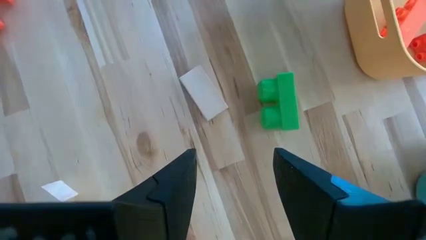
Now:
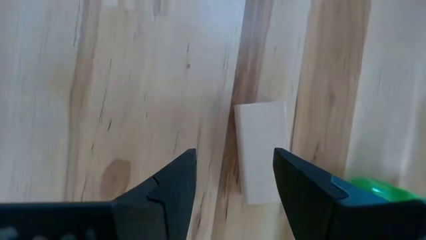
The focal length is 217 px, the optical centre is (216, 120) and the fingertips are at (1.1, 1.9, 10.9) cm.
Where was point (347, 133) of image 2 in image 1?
[246, 64]
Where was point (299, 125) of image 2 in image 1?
[218, 72]
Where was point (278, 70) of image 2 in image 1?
[193, 51]
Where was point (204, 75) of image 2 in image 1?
[159, 72]
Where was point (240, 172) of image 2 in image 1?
[199, 109]
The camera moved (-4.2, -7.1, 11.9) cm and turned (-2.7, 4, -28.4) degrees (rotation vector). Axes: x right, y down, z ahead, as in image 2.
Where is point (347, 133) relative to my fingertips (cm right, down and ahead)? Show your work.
Match in image 1: (246, 64)
Lens distortion: small
With the camera's turn undone = (246, 64) rotated by (2.7, -4, 28.4) degrees = (257, 72)
Shift in x = 257 - 347 = -90 px
Pixels from centre = 257 - 216 = 41 px
Depth = (focal length × move right - pixels from centre × move ahead) / shift = (217 × (-4.2) - 41 × 11.9) / (-90) = (-911.4 - 487.9) / (-90) = -1399.3 / (-90) = 15.5 cm
Right of the camera = (x - centre x) × depth / focal length = (347 - 216) × 15.5 / 217 = 9.4 cm
Down from the camera = (y - centre y) × depth / focal length = (133 - 120) × 15.5 / 217 = 0.9 cm
Offset = (right, down, depth) - fingertips = (9.4, 0.9, 15.5) - (1.1, 1.9, 10.9) = (8.3, -1.0, 4.6) cm
Is that point where the fingertips would close? no
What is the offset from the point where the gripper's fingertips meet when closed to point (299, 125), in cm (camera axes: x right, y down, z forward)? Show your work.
Match in image 1: (218, 72)
Lens distortion: small
With the camera's turn undone = (218, 72) rotated by (2.7, -4, 28.4) degrees = (229, 65)
Shift in x = 229 - 299 = -70 px
Pixels from centre = 229 - 216 = 13 px
Depth = (focal length × move right - pixels from centre × move ahead) / shift = (217 × (-4.2) - 13 × 11.9) / (-70) = (-911.4 - 154.7) / (-70) = -1066.1 / (-70) = 15.2 cm
Right of the camera = (x - centre x) × depth / focal length = (299 - 216) × 15.2 / 217 = 5.8 cm
Down from the camera = (y - centre y) × depth / focal length = (125 - 120) × 15.2 / 217 = 0.4 cm
Offset = (right, down, depth) - fingertips = (5.8, 0.4, 15.2) - (1.1, 1.9, 10.9) = (4.7, -1.5, 4.3) cm
Is that point where the fingertips would close? no
